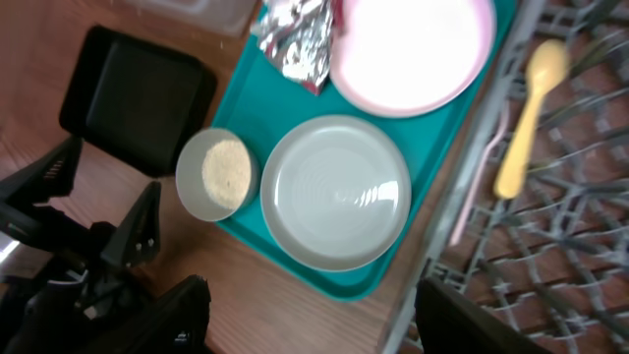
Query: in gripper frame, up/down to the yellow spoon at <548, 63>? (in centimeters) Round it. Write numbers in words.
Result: up by four centimetres
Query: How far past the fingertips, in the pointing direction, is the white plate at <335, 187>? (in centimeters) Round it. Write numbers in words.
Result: twenty-nine centimetres
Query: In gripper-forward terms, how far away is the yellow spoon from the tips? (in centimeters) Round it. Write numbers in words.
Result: twenty-four centimetres
